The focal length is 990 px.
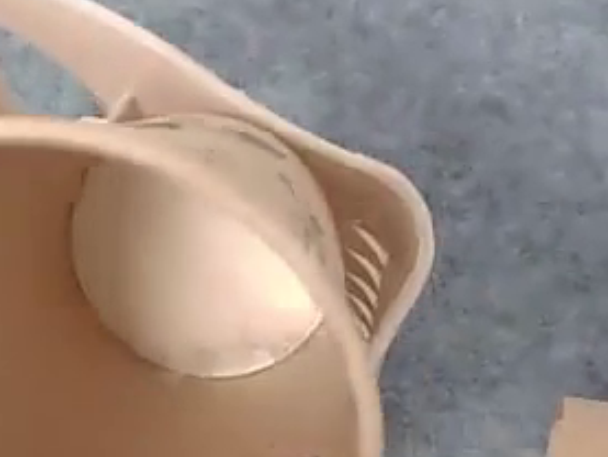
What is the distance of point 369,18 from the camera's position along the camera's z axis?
383 millimetres

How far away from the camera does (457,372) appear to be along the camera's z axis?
0.33m

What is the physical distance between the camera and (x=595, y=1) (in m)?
0.38

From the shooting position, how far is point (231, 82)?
0.38 metres

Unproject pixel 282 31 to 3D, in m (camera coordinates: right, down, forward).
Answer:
(-0.008, -0.072, 0.382)

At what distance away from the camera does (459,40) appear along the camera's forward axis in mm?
379

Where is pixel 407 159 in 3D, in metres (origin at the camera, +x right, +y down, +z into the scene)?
(0.037, -0.025, 0.362)

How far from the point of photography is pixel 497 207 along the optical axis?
0.35m

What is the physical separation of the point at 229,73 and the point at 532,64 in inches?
4.43

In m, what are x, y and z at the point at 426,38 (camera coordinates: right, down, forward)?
(0.046, -0.071, 0.379)

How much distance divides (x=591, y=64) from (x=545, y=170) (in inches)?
1.86

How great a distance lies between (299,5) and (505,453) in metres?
0.18

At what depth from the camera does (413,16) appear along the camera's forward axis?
0.38 metres

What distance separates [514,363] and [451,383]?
0.02m

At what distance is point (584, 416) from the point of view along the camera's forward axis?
11.01 inches

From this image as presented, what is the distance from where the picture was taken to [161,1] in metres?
0.39
